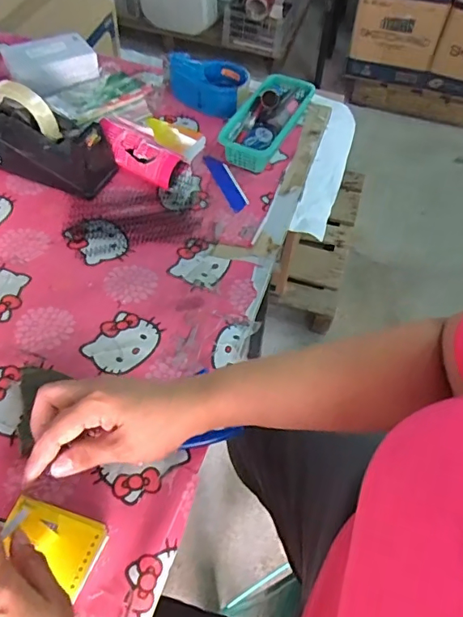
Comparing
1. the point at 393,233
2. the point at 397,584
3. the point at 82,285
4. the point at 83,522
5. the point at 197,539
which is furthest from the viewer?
the point at 393,233

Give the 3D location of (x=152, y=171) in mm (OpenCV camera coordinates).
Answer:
(-115, -201, 719)

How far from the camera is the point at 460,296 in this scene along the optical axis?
5.051 feet

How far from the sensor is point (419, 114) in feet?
6.729

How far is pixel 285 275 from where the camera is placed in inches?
55.78

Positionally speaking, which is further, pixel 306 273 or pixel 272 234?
pixel 306 273

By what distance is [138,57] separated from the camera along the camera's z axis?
141.4cm

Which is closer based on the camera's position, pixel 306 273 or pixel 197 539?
pixel 197 539

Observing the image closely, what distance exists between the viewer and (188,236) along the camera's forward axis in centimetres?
68.1

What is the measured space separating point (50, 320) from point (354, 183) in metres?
1.325

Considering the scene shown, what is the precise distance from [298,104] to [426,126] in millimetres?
1393

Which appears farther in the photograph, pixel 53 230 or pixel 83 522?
pixel 53 230

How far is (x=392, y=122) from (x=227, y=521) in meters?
1.642

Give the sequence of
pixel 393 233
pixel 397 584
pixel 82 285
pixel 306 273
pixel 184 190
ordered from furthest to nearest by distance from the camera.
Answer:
pixel 393 233 → pixel 306 273 → pixel 184 190 → pixel 82 285 → pixel 397 584

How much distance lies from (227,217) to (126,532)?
0.424 meters

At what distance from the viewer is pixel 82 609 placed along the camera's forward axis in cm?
43.0

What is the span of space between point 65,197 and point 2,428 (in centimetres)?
34.1

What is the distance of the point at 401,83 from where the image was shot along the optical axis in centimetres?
195.4

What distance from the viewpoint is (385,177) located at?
1794 mm

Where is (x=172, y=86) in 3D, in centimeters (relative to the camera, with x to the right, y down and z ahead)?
(-10.1, -38.0, 83.7)

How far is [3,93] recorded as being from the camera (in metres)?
0.654

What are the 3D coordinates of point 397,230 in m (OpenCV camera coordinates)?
(0.569, -0.269, 1.654)

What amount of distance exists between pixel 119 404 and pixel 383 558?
0.207 meters
